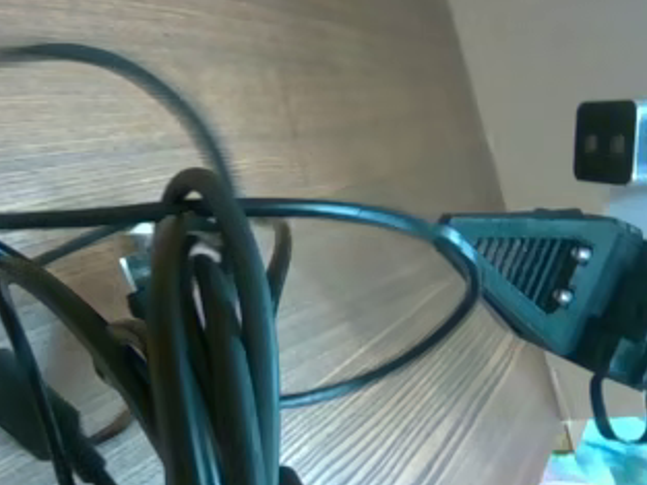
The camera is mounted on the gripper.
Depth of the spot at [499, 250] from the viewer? ~30.7 cm.
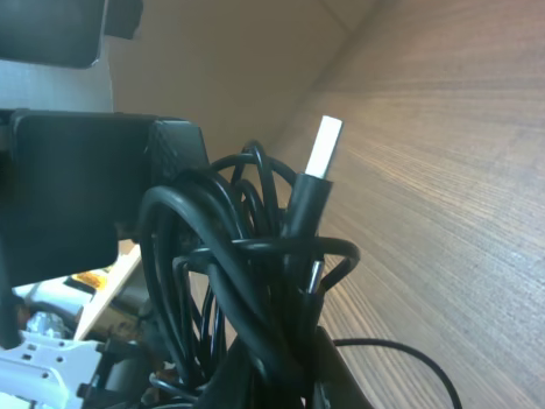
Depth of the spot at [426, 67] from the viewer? ~54.2 cm.
